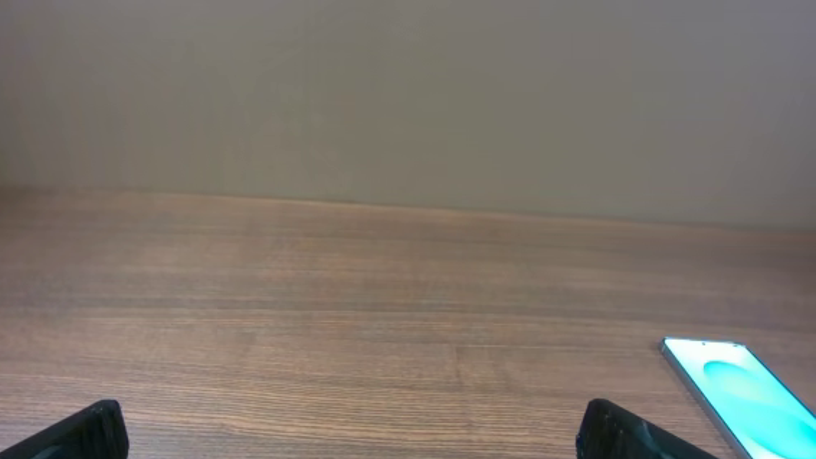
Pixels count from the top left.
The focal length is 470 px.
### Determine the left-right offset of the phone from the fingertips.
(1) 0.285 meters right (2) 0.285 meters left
(1)

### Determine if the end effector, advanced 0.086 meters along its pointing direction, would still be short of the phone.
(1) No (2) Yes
(2)

